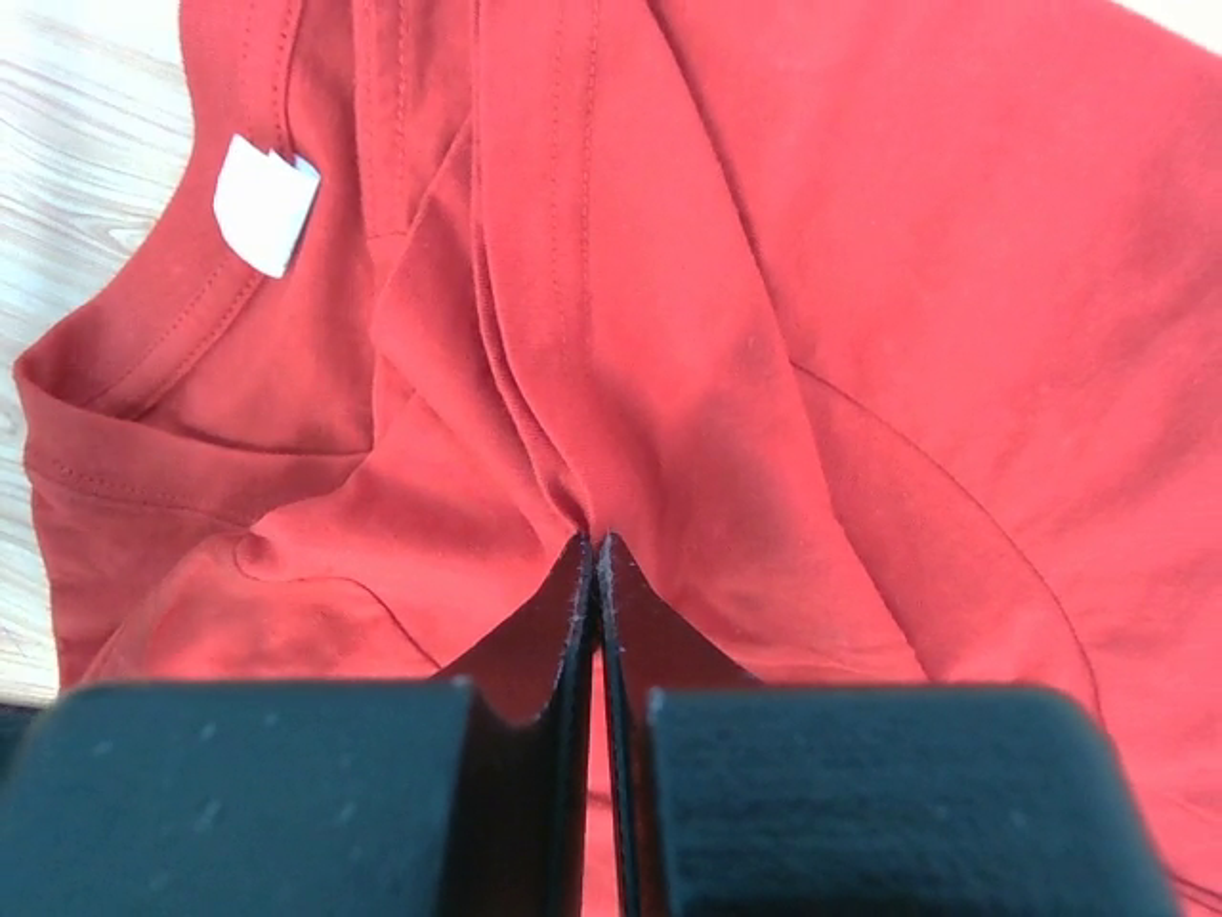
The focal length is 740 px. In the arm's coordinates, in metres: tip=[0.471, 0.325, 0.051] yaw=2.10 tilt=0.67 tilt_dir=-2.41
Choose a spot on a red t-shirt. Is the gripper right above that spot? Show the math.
Red t-shirt: at (825, 297)
Where the gripper would land: (615, 519)
Error right in the image ≈ 0.046 m
Error up in the image ≈ 0.051 m
Image right, in the arm's axes = (cos(yaw), sin(yaw)) = (cos(2.10), sin(2.10)) = (-0.505, 0.863)
Image up, in the arm's axes = (-sin(yaw), cos(yaw)) = (-0.863, -0.505)
Move = error right × image right + error up × image up = 0.046 × (-0.505, 0.863) + 0.051 × (-0.863, -0.505) = (-0.067, 0.014) m
Target = tip + move = (0.471, 0.325) + (-0.067, 0.014) = (0.404, 0.339) m
Length of the move = √((-0.067)² + 0.014²) = 0.068 m
Lined up (within 0.02 m)? 0.068 ≥ 0.02, so no
